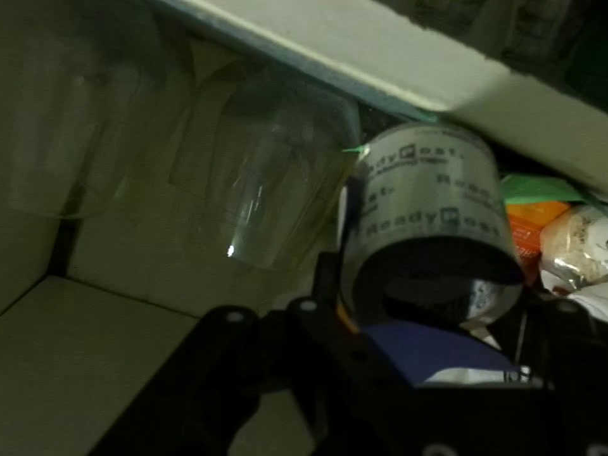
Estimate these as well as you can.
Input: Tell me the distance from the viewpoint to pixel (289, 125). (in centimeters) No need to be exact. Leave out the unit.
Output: 27
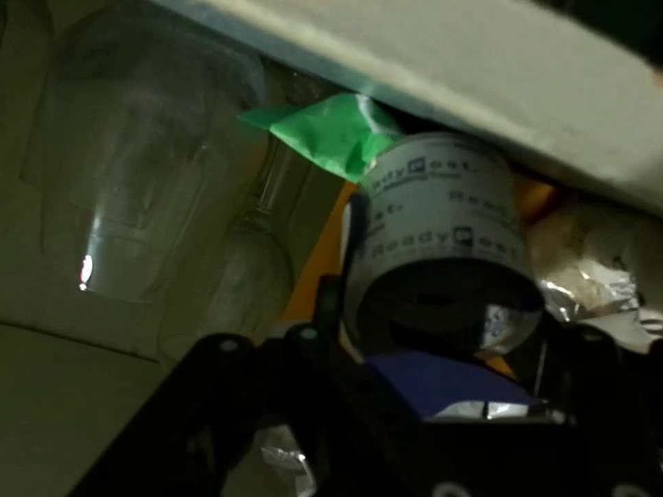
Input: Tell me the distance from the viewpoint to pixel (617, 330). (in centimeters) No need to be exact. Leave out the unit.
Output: 19
